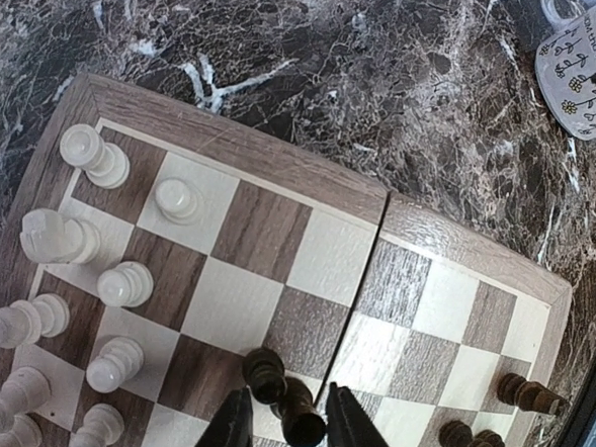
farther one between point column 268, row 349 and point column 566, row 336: point column 566, row 336
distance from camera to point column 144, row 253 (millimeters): 118
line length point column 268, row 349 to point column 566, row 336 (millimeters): 219
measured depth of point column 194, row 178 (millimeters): 124
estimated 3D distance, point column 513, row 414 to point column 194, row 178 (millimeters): 200
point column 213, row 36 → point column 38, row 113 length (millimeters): 98
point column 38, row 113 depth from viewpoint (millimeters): 134
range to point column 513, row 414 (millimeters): 146
